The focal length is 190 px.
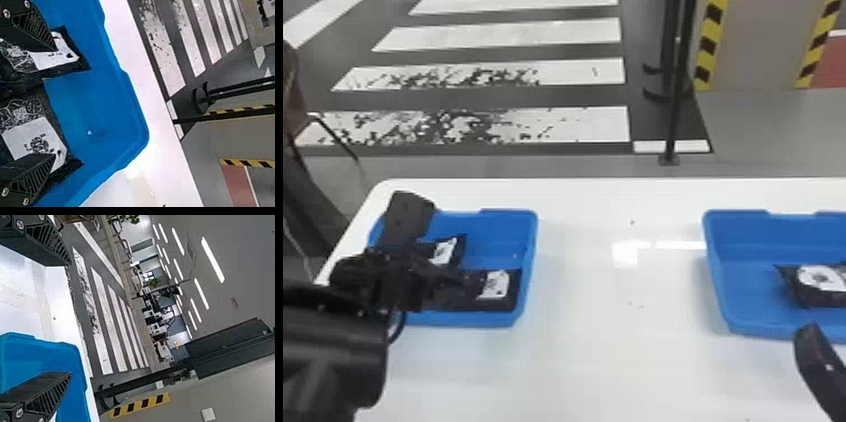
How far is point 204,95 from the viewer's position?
2.49 m

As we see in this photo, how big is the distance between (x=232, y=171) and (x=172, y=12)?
237.5 cm

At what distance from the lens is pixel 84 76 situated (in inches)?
11.83

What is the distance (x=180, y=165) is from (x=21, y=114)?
39.9 cm

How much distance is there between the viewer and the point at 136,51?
1.413 feet

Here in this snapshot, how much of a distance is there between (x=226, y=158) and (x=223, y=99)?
0.79m

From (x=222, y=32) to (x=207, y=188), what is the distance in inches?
115.51

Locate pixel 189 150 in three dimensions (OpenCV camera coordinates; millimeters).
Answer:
(552, 503, 2040)

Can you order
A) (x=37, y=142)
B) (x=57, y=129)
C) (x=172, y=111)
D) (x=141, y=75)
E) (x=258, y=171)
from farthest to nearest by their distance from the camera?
(x=258, y=171) → (x=172, y=111) → (x=141, y=75) → (x=57, y=129) → (x=37, y=142)

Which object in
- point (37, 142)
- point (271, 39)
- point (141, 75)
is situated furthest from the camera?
point (271, 39)

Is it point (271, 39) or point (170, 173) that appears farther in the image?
point (271, 39)

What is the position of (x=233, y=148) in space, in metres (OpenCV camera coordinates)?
(1.158, 0.539, 2.347)

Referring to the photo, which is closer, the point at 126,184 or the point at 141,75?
the point at 126,184

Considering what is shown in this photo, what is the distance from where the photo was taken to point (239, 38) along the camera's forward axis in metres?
4.68

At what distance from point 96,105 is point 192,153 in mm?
1968

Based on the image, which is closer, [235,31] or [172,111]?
[172,111]

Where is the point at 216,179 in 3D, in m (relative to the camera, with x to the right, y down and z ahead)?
(0.975, 0.951, 2.392)

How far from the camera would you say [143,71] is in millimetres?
440

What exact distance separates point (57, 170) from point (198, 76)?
2556mm

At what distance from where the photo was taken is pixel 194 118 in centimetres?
165.3

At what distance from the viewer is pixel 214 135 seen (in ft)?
8.00

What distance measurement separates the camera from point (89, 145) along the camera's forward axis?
0.30 meters

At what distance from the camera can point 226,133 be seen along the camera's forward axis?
2.34 m
